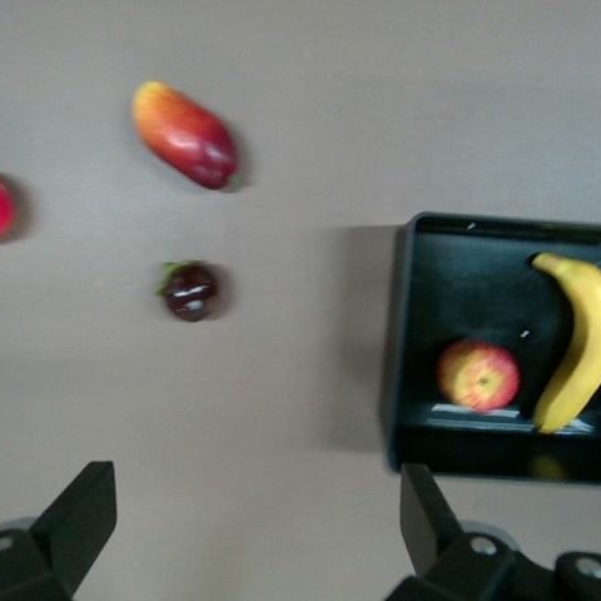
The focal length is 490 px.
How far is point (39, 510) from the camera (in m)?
0.574
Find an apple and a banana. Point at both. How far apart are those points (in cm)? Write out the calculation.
Apple: at (477, 372), depth ≈ 46.9 cm
Banana: at (591, 293), depth ≈ 47.9 cm
Gap across the image ≈ 14.1 cm
Depth gap = 47.9 - 46.9 = 1.0 cm
Distance = sqrt(gap across the image^2 + depth gap^2) = sqrt(14.1^2 + 1.0^2) = 14.1 cm
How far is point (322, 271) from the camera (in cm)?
52.3
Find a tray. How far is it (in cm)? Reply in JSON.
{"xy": [466, 282], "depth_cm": 52.0}
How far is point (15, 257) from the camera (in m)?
0.525
